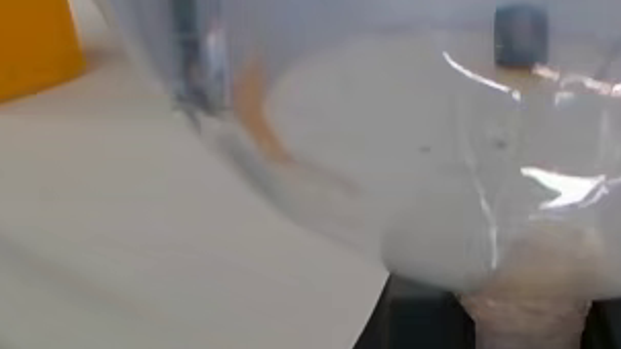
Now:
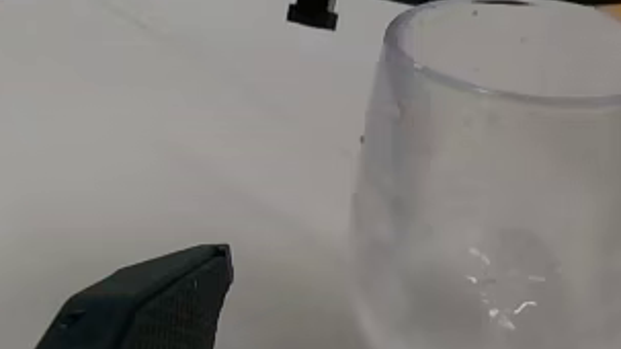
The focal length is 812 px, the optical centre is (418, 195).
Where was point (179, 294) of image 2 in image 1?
on the gripper
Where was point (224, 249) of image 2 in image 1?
on the gripper
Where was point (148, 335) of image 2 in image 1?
on the gripper
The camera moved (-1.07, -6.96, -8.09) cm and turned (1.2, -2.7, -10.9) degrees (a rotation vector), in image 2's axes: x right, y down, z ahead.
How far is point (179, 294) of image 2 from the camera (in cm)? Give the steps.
In image 1: it moves with the camera, so can't triangulate
Depth by eye ≈ 8.5 cm
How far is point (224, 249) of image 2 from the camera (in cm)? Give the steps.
In image 1: it moves with the camera, so can't triangulate
Depth by eye ≈ 10.2 cm
